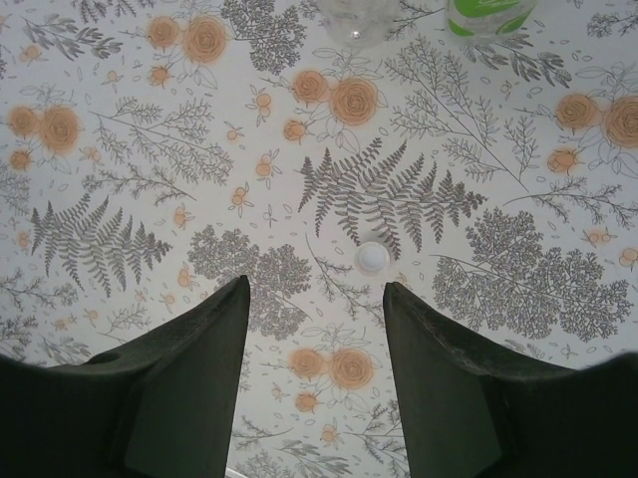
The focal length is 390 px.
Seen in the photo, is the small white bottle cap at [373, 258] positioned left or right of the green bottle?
left
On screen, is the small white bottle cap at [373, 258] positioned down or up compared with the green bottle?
down
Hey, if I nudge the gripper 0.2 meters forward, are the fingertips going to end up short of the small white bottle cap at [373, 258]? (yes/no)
no
